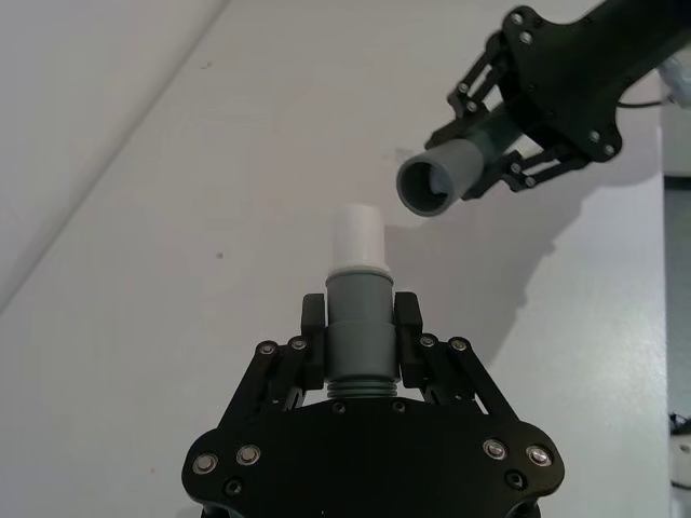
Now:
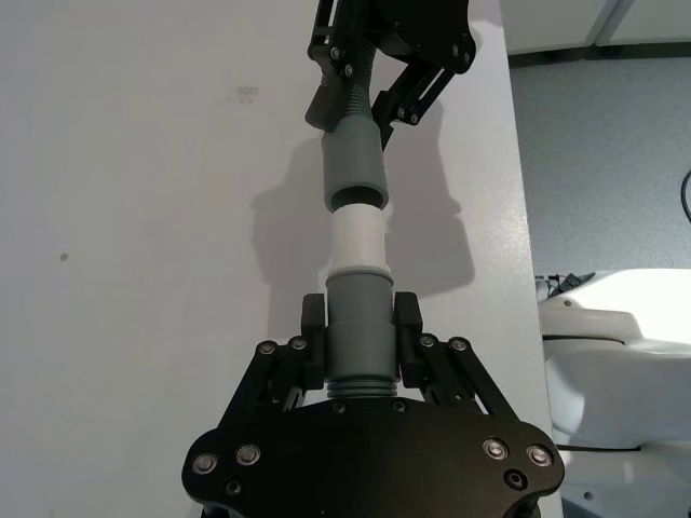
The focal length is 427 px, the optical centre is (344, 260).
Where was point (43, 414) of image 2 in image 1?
[187, 380]
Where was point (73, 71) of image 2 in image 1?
[283, 123]
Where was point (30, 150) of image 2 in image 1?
[236, 173]
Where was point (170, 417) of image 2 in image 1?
hidden
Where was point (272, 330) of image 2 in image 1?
hidden
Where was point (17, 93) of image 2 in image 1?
[239, 132]
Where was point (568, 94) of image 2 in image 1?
out of view
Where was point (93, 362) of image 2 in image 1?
[236, 349]
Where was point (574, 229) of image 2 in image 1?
out of view
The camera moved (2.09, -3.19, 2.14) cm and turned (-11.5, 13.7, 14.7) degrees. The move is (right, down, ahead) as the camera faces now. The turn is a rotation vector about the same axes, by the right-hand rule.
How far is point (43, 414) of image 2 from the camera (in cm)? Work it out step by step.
Same point in image 1: (187, 380)
Lens distortion: small
With the camera's turn undone = (187, 380) rotated by (11.5, -13.7, -14.7) degrees = (99, 352)
Parallax in y = 352 - 414 = -62 px
Pixels from centre = 352 - 260 = 92 px
Depth = (focal length * move down - pixels from centre * move ahead) / parallax = (427 * (-3.19) - 92 * 2.14) / (-62) = (-1362.13 - 196.88) / (-62) = -1559.01 / (-62) = 25.1 cm
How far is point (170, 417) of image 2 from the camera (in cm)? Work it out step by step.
Same point in image 1: hidden, so can't triangulate
Depth: about 24.8 cm
